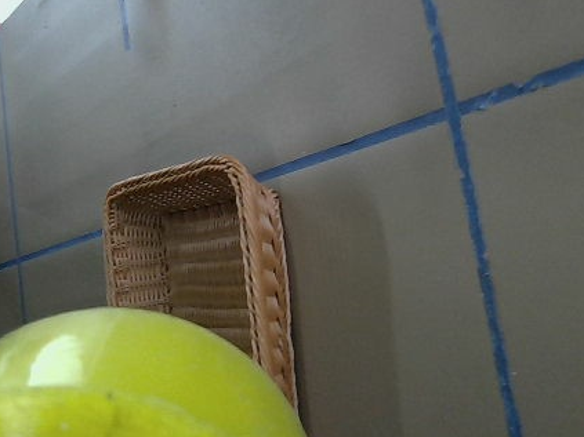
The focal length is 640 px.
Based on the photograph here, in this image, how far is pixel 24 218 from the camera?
998 millimetres

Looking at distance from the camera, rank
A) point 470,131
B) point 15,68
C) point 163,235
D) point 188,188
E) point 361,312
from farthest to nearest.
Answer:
point 15,68 → point 163,235 → point 188,188 → point 361,312 → point 470,131

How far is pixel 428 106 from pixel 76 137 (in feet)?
1.834

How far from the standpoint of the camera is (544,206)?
417 millimetres

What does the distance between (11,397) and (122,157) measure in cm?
70.5

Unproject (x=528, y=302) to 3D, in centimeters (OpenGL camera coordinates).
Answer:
(15.1, -5.4, -42.5)

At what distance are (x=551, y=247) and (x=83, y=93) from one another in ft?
2.122

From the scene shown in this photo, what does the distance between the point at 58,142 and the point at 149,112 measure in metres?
0.242

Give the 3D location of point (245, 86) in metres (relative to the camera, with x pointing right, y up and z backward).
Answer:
(-0.046, 0.129, -0.614)

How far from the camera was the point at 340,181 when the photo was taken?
0.533 metres

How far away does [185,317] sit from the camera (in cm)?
67.4

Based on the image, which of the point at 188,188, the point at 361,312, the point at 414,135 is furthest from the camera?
the point at 188,188

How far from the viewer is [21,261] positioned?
39.91 inches

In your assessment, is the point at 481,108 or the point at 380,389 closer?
the point at 481,108

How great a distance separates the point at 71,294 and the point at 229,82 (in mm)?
435

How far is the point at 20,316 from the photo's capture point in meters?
1.017

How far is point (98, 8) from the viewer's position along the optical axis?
81.2 centimetres

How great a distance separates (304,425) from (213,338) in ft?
1.479

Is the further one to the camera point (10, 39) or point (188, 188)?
point (10, 39)

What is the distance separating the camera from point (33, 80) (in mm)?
961

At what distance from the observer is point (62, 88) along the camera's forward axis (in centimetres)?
88.8

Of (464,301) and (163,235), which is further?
(163,235)

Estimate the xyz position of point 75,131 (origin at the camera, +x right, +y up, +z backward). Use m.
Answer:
(-0.302, 0.121, -0.867)
